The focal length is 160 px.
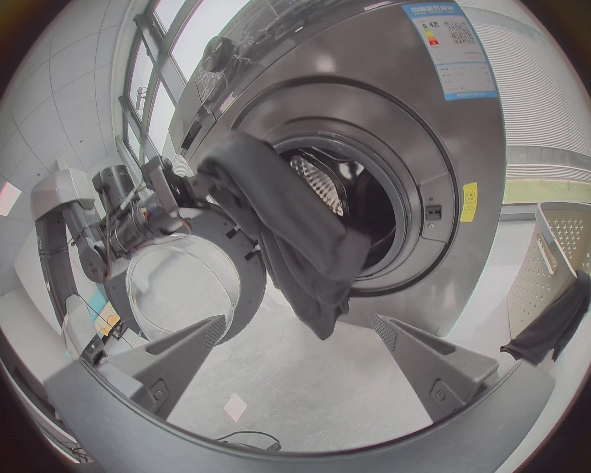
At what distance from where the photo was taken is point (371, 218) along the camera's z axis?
1.629ft

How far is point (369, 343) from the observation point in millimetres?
456

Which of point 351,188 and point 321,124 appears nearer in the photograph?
point 321,124

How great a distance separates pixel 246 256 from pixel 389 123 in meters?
0.398

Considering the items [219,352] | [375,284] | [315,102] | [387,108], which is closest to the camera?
[387,108]

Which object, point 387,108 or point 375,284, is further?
point 375,284

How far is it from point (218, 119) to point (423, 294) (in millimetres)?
519

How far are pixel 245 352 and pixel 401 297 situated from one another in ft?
2.307

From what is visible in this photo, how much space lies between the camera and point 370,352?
43.1 cm

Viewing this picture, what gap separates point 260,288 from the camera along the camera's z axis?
0.447m

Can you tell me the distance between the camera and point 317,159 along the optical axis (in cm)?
48.9

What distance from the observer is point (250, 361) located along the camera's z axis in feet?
1.904

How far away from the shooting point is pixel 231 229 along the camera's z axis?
1.231ft

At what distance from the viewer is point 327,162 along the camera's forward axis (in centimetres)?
48.4

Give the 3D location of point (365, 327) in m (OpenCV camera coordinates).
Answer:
(0.252, 0.327, 0.499)

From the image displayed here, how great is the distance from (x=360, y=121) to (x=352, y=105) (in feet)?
0.068

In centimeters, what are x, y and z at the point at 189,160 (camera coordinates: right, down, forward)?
(-28.0, -19.9, 34.9)
